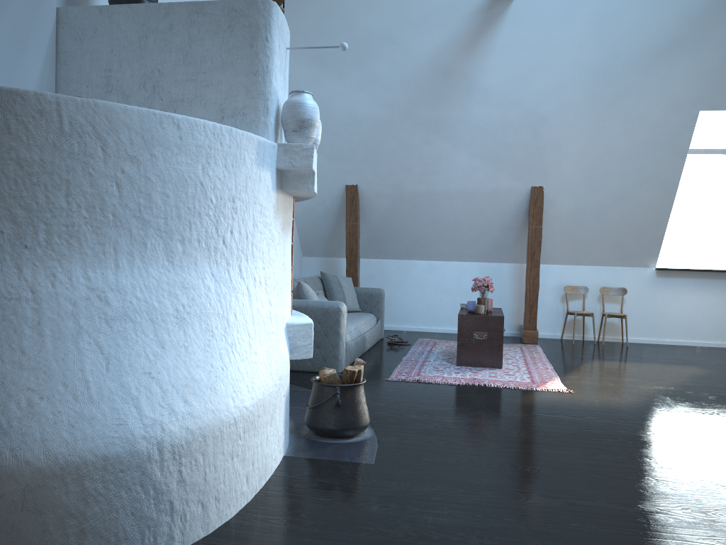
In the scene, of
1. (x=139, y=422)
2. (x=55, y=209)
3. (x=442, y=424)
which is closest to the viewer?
(x=139, y=422)

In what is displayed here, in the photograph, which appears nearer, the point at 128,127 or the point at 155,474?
the point at 155,474

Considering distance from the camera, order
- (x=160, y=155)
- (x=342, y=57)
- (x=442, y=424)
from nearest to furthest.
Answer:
(x=160, y=155), (x=442, y=424), (x=342, y=57)

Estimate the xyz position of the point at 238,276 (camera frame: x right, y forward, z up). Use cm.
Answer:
(-56, 283, -2)

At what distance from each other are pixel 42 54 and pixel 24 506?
7.74 ft

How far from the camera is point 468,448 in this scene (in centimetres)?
344

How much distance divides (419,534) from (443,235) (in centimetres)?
592

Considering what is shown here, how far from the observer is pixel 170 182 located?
2527 millimetres

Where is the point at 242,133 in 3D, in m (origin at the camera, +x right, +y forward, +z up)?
(-0.55, 2.85, 0.63)

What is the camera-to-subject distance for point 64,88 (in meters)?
3.35

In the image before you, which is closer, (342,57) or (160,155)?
(160,155)

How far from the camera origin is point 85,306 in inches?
87.7

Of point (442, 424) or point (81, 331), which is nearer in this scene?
point (81, 331)

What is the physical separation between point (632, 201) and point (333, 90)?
143 inches

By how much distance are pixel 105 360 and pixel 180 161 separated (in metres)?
0.86

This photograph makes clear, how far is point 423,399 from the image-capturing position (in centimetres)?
453

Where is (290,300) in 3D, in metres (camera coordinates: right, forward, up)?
(-0.43, 3.69, -0.16)

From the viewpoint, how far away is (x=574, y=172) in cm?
713

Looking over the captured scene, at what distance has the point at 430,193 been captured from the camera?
25.1ft

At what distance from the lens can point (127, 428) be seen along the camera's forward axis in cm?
205

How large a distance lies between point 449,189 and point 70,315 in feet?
19.2

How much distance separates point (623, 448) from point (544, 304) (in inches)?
186

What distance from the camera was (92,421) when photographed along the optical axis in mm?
2005
